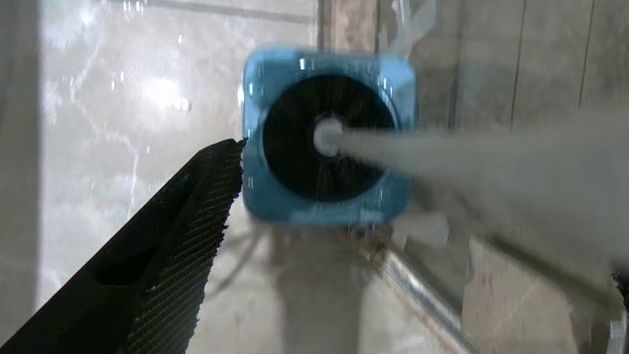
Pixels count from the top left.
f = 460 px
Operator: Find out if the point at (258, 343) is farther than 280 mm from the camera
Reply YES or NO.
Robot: YES
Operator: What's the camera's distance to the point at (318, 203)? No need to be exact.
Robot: Around 271 mm
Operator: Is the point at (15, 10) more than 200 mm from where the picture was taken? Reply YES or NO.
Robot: YES
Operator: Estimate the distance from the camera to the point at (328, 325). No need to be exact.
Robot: Around 475 mm
